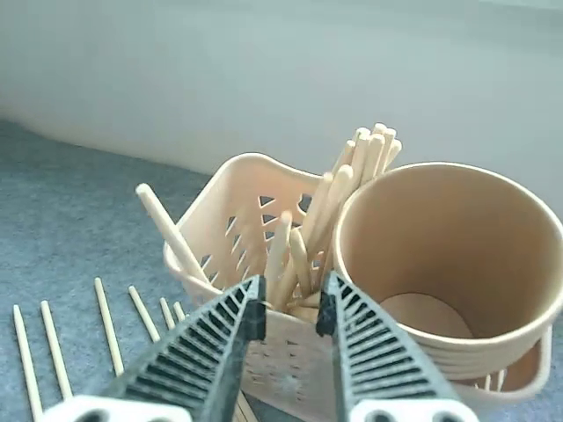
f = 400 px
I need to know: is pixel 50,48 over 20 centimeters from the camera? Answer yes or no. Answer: yes
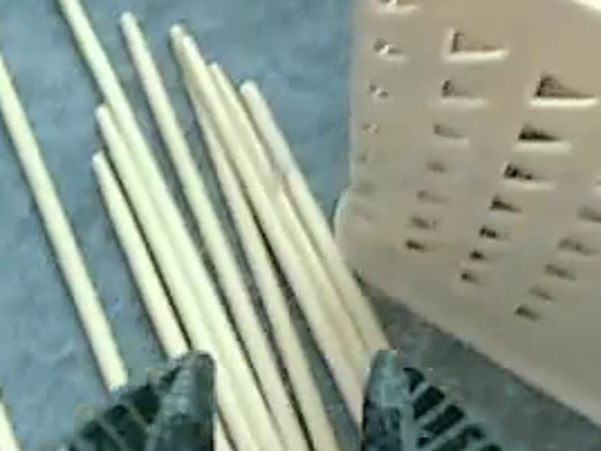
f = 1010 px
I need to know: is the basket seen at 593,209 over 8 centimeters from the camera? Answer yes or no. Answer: yes
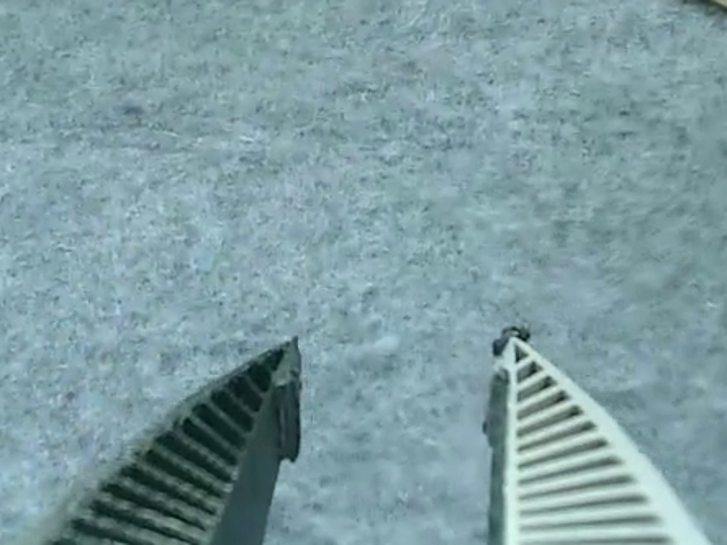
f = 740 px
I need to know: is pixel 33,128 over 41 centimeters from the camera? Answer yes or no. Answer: no
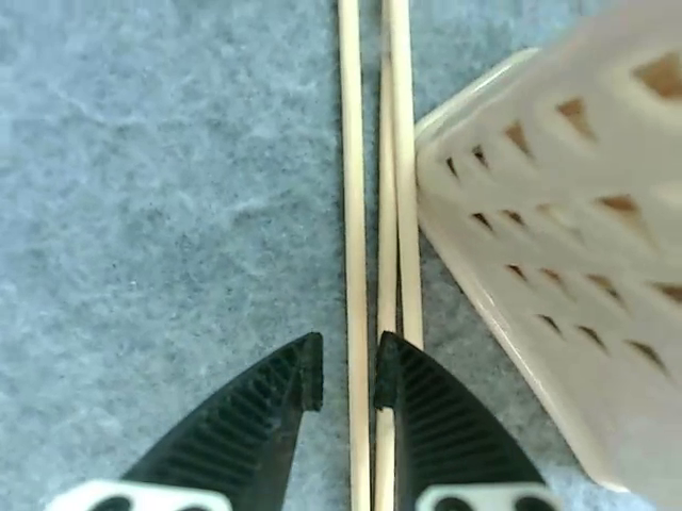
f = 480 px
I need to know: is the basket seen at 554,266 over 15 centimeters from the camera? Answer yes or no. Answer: no
